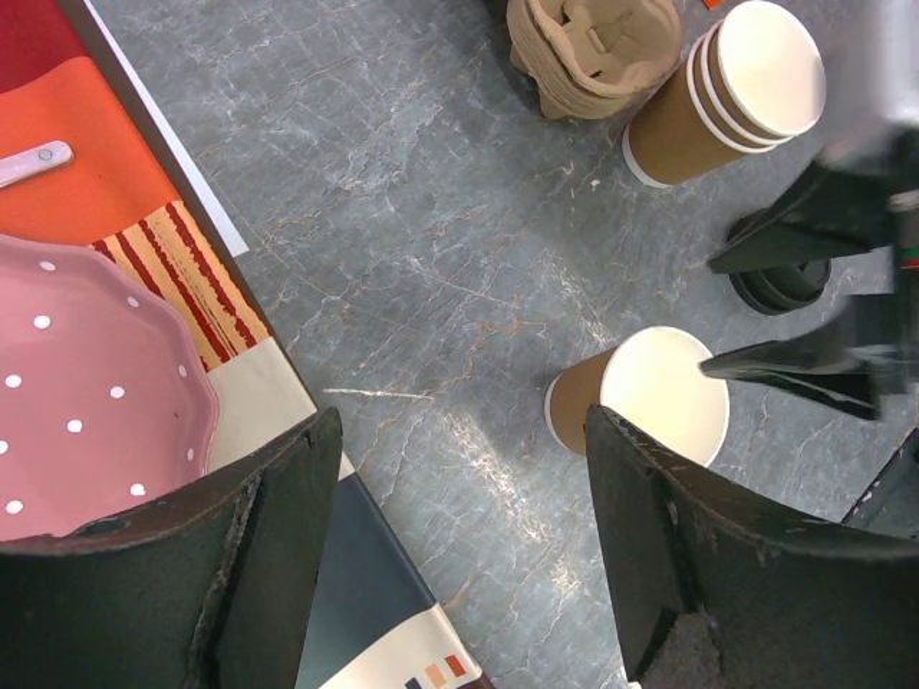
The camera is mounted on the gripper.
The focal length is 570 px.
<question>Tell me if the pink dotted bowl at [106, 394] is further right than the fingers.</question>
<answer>No.</answer>
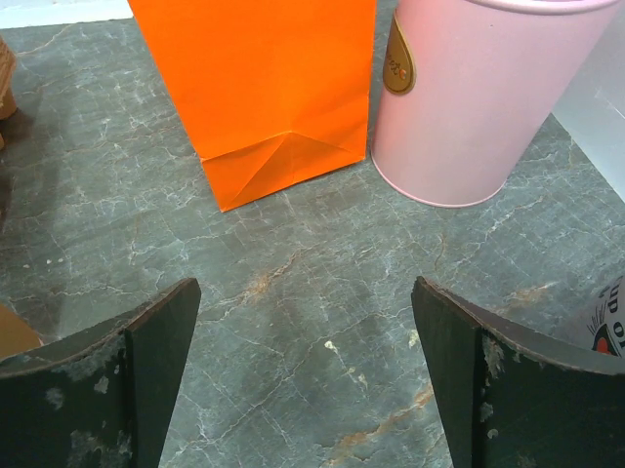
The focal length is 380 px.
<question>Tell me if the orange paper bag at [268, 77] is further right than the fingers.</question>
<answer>No.</answer>
